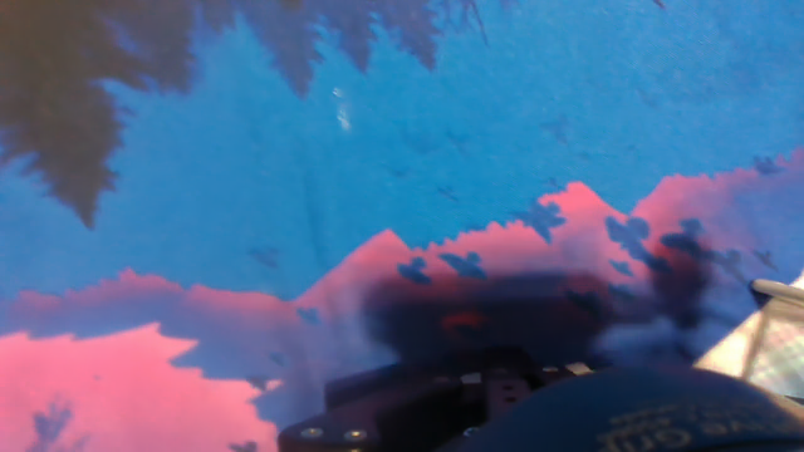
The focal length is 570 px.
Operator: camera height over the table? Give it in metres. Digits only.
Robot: 0.215
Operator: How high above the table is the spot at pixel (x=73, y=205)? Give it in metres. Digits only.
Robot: 0.000
